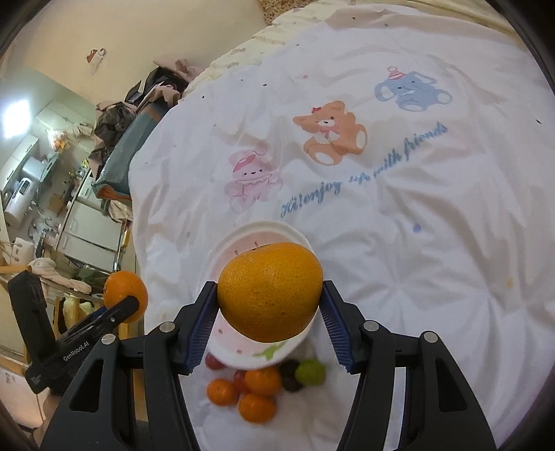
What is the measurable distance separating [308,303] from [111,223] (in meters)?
2.918

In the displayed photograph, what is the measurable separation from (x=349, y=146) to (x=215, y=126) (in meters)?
0.362

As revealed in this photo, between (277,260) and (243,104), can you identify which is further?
(243,104)

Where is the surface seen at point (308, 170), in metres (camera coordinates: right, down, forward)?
(0.057, -0.086, 0.295)

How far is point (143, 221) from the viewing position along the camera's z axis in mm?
473

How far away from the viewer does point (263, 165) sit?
1.217ft

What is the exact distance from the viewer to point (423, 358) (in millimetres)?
49

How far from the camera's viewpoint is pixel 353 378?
16.2 centimetres

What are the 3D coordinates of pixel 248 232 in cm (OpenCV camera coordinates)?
(-3.0, 0.2, 31.1)

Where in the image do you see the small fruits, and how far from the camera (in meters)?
[258,390], 0.194 meters

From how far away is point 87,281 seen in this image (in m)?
1.590

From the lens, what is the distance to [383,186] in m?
0.228

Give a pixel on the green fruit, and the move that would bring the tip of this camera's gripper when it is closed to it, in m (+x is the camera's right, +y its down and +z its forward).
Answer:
(309, 372), offset (0.040, 0.108, 0.051)

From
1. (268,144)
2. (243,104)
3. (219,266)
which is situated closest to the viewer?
(219,266)

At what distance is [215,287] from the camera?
0.109 meters

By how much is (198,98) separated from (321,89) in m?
0.496

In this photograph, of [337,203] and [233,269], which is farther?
[337,203]

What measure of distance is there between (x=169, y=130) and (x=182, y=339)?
0.716 m

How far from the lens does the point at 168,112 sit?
66.9cm
